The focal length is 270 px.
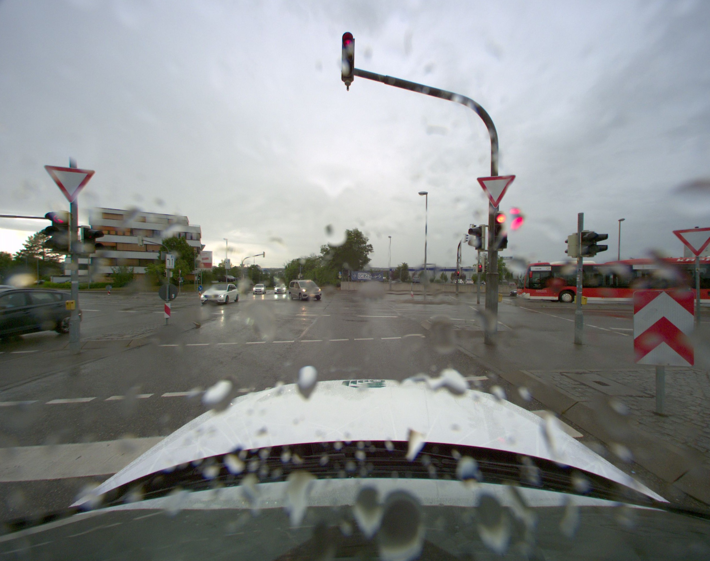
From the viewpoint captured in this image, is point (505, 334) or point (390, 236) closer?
point (505, 334)

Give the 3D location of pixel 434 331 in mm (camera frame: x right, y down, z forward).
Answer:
(2134, 1504, 7641)

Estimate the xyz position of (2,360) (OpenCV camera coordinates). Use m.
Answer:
(-7.53, 1.69, 5.60)

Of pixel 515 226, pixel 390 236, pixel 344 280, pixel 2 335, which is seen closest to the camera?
pixel 515 226

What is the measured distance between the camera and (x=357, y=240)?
158ft

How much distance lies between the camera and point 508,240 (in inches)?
245

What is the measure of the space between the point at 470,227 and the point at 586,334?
160 inches

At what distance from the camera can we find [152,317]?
28.1ft

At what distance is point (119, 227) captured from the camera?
55.2 metres

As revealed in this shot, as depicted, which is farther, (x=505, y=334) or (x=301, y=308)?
(x=301, y=308)

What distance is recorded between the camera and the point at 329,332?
788 centimetres

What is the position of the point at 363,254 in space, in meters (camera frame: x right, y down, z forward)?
(0.55, -4.43, 48.55)

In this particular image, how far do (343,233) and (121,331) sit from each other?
141 ft

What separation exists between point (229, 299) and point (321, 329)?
1540 cm

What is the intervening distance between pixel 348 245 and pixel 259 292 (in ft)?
55.6

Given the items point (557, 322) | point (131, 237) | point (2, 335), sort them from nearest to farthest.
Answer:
point (2, 335) < point (557, 322) < point (131, 237)

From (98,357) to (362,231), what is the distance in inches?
1834

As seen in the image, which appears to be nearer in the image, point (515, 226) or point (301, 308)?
point (515, 226)

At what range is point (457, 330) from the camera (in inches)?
294

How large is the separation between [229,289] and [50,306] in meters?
13.2

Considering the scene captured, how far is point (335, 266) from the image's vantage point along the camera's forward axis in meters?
52.0

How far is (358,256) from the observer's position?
4852 centimetres

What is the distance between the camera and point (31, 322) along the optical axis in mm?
7574
